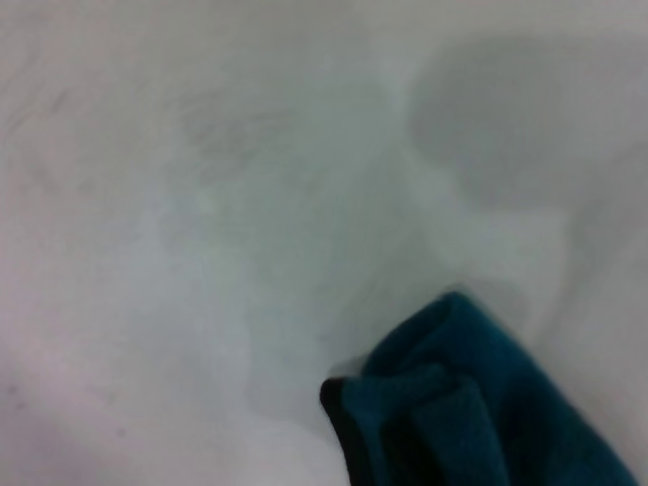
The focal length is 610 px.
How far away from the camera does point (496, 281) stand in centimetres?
18.9

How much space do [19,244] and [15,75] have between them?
0.045 m

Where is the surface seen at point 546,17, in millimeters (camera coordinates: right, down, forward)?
(65, -69, 188)

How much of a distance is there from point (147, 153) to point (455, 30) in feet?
0.318

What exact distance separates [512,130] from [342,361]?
87 millimetres

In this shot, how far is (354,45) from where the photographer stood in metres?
0.180

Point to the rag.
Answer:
(476,415)

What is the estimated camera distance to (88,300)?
0.558 ft

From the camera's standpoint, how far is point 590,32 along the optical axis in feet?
0.625

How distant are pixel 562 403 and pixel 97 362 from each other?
0.447ft

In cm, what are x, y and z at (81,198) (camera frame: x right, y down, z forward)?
(-6.8, -1.2, 16.9)

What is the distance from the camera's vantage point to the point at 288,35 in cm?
17.7

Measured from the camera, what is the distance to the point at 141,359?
0.566 feet

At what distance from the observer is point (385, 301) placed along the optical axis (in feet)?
0.600

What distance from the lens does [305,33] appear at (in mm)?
177
